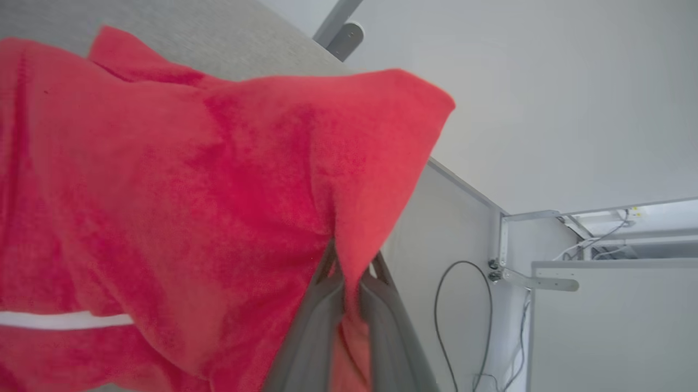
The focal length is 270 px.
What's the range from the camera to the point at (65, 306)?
approx. 13.2cm
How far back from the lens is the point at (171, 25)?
approx. 20.7cm
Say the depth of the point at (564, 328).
approx. 81.9cm
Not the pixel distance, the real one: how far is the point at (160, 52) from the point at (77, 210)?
approx. 13.4cm
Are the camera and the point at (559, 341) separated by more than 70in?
no
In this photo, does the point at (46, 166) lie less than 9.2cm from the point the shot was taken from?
no
